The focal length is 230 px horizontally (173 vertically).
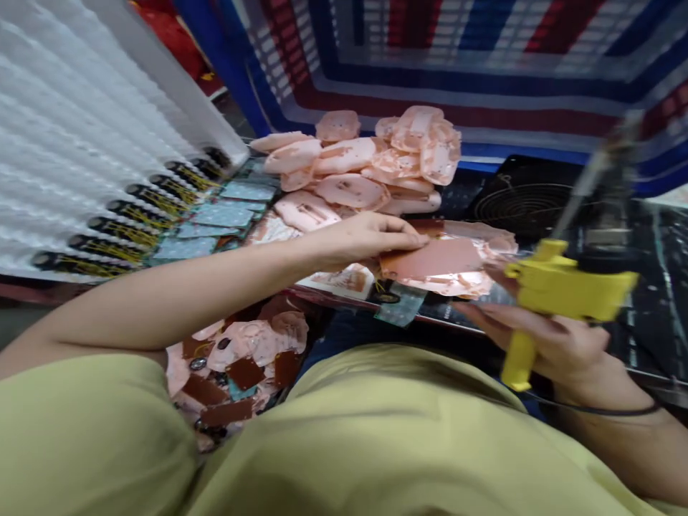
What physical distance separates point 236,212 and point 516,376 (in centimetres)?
38.5

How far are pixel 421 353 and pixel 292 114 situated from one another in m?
0.609

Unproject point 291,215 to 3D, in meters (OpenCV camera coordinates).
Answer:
(-0.078, -0.086, 0.355)

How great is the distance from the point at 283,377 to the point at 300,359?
0.161 feet

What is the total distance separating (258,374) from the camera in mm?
466

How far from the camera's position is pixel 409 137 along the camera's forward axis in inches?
13.06

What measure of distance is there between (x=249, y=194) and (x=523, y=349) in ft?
1.279

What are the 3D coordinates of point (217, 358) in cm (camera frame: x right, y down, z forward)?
(-24.4, 26.0, 47.1)

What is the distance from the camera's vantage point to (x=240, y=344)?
46.7cm

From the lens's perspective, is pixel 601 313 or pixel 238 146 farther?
pixel 238 146

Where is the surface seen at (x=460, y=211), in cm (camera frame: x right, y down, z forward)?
(18.3, -9.6, 33.9)

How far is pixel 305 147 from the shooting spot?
13.40 inches

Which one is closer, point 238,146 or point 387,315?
point 387,315

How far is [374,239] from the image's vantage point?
0.580 ft

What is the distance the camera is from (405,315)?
0.906ft

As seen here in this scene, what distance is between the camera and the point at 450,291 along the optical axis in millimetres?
254

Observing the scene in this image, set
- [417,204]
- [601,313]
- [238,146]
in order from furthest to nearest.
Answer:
[238,146] → [417,204] → [601,313]

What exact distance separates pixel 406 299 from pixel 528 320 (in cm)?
15.9

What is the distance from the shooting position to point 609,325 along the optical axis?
0.248 metres

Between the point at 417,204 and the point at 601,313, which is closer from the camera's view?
the point at 601,313

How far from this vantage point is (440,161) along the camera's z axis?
0.999 feet

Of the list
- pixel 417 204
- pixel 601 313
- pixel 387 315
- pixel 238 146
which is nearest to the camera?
pixel 601 313

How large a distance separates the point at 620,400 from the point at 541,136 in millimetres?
467
